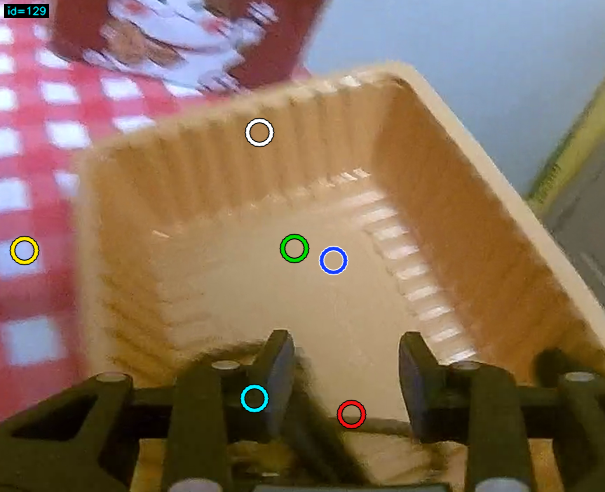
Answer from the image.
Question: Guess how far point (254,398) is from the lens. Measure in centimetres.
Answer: It's roughly 9.5 cm from the lens.

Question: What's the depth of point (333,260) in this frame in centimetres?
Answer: Depth: 30.9 cm.

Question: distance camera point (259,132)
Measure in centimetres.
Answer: I'd estimate 30.3 cm.

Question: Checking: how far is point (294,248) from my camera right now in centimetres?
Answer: About 31.5 cm from the camera.

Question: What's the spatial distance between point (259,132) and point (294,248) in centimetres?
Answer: My estimate is 7.2 cm.

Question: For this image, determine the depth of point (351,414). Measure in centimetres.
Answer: The depth is 25.4 cm.

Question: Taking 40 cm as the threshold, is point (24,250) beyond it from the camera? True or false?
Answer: False.

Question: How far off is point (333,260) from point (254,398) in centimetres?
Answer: It's about 21.7 cm.

